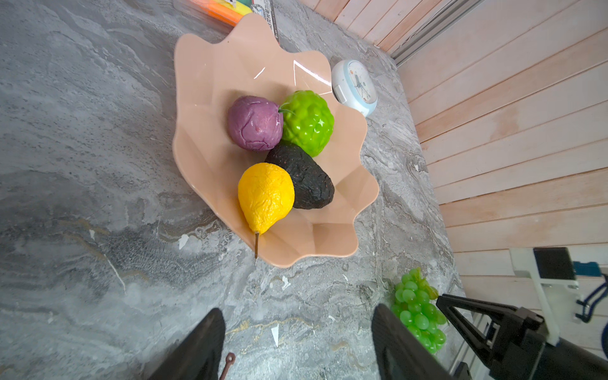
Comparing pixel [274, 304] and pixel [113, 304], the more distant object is pixel [274, 304].
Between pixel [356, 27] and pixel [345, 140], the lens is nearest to pixel [345, 140].
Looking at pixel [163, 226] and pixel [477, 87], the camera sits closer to pixel [163, 226].
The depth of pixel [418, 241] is 46.1 cm.
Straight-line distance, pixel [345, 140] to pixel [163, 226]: 24.4 cm.
